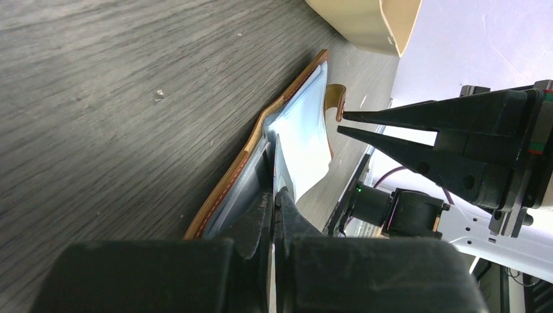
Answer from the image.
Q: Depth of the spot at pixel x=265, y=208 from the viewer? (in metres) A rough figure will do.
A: 0.11 metres.
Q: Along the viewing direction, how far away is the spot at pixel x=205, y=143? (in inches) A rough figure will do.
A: 5 inches.
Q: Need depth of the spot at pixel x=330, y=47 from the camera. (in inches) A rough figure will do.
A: 8 inches.
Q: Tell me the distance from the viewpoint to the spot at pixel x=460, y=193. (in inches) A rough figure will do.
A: 6 inches.
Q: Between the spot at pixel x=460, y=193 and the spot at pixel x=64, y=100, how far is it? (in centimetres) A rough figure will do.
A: 18 centimetres.
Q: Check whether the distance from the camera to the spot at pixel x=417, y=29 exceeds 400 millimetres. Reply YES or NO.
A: YES.
